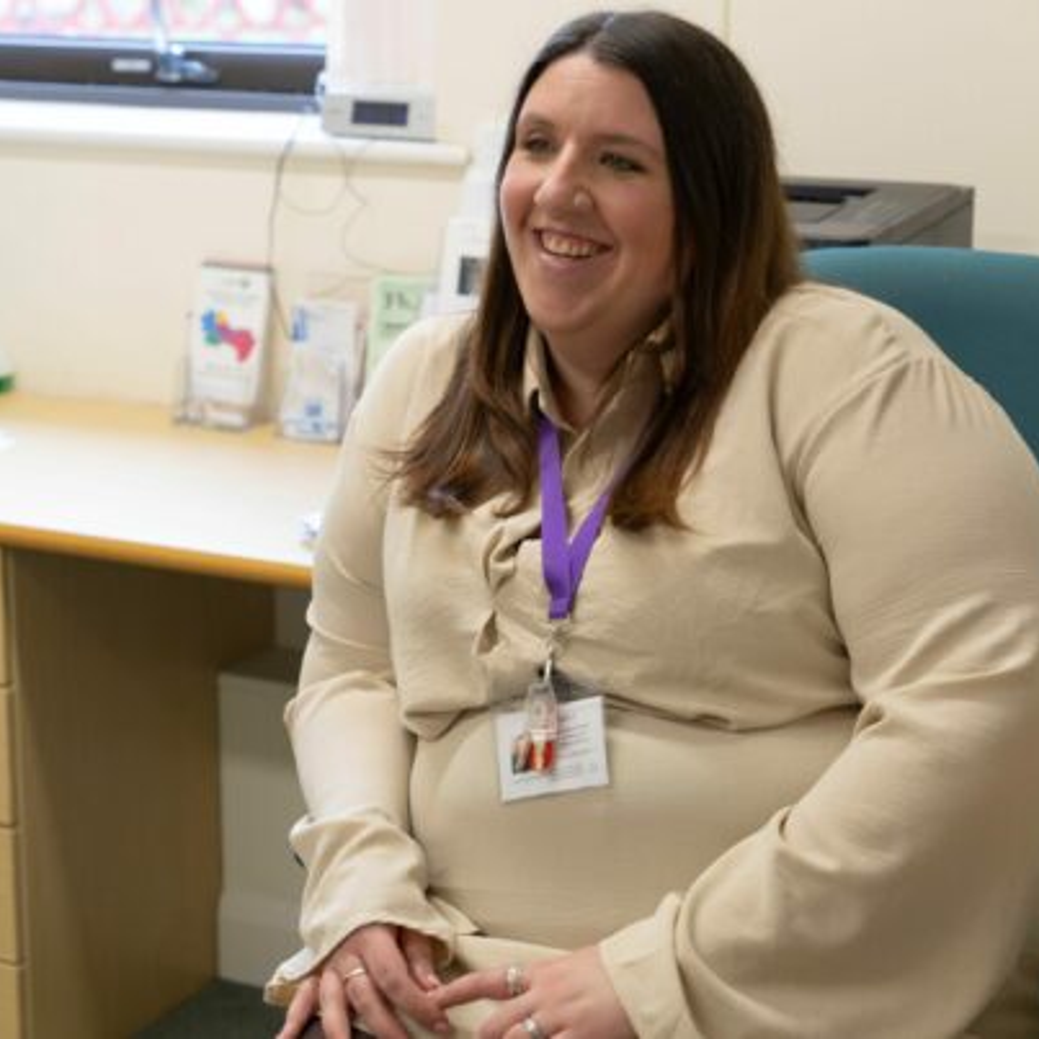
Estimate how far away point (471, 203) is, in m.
2.781
